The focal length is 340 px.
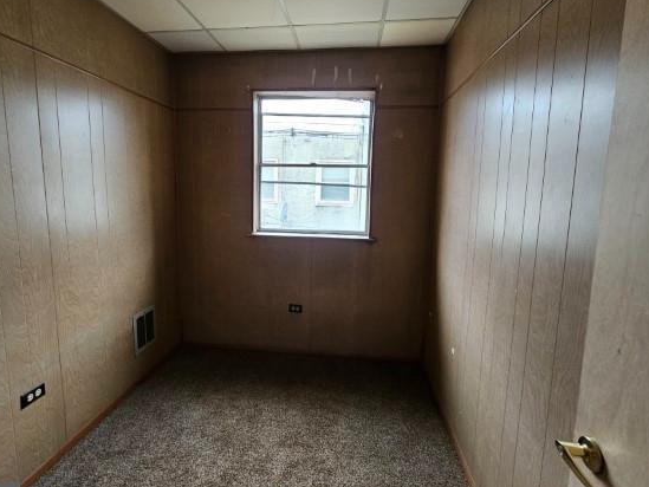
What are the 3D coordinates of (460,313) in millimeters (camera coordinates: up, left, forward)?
(-442, -857, 2262)

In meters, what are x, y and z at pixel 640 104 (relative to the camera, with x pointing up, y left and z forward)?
(0.25, -0.56, 0.64)

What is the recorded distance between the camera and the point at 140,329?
2.75 metres

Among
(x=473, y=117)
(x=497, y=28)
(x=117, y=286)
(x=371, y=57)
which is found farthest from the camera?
(x=371, y=57)

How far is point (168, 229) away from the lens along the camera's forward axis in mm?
3088

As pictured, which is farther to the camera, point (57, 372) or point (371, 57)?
point (371, 57)

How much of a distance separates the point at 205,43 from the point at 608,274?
10.0ft

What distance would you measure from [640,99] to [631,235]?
0.80 ft

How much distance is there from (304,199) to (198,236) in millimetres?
1083

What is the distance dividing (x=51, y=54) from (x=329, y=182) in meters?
2.14

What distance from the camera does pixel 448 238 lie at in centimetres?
258

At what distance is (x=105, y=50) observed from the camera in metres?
2.17

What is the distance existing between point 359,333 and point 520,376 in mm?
1947

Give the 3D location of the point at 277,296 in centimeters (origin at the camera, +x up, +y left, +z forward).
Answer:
(-50, 46, 329)

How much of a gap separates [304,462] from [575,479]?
1583mm

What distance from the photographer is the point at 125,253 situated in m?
2.52

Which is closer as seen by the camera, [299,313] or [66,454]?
[66,454]

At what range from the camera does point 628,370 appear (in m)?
0.67

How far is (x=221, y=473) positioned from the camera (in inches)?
76.8

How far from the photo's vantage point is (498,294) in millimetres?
1679

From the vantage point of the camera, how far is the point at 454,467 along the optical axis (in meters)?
2.11

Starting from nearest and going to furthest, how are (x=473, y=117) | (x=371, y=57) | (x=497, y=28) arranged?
(x=497, y=28) → (x=473, y=117) → (x=371, y=57)

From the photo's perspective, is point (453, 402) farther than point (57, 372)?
Yes
